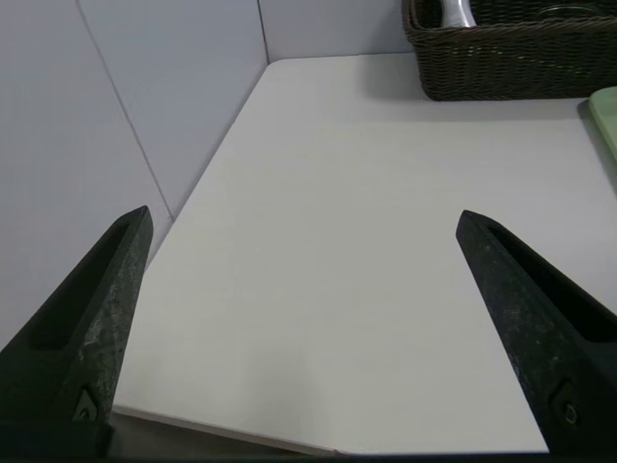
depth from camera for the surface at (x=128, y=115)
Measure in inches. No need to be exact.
~14 in
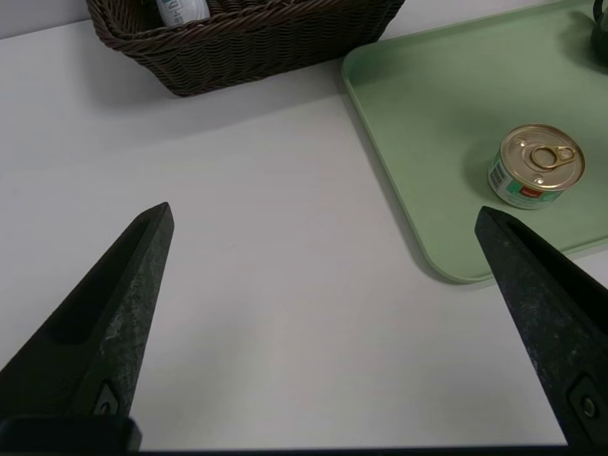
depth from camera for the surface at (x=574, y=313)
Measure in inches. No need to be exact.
~3 in
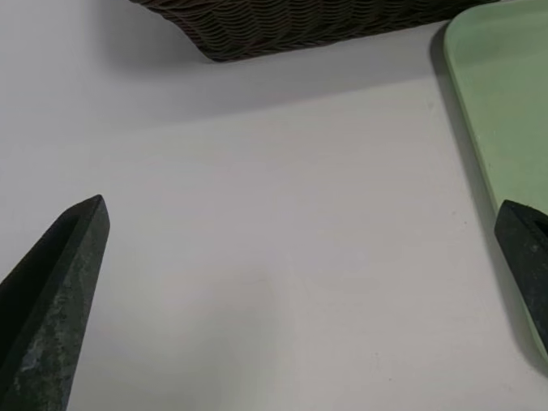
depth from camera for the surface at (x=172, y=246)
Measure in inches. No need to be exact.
~13 in
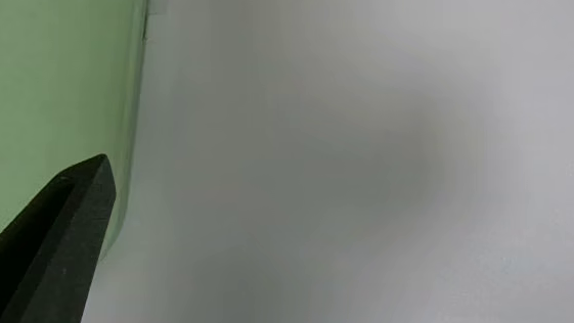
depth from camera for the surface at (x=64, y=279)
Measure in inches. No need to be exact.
~4 in
